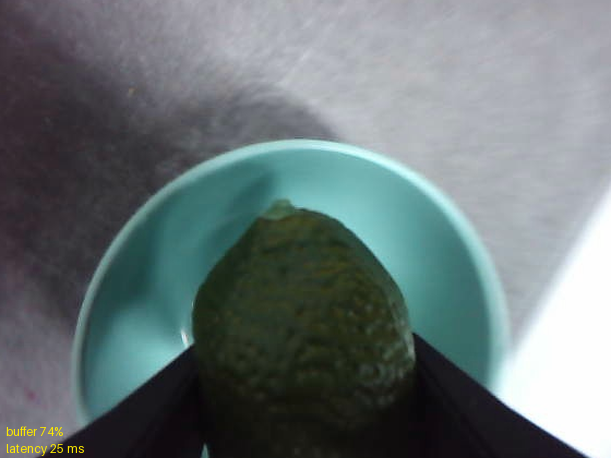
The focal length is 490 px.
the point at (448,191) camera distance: 21.3 cm
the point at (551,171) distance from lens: 22.5 cm
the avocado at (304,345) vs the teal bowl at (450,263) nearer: the avocado
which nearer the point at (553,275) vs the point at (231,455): the point at (231,455)
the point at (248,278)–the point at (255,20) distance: 12.4 cm
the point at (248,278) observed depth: 10.8 cm
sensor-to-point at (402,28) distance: 20.7 cm
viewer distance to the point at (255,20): 19.2 cm
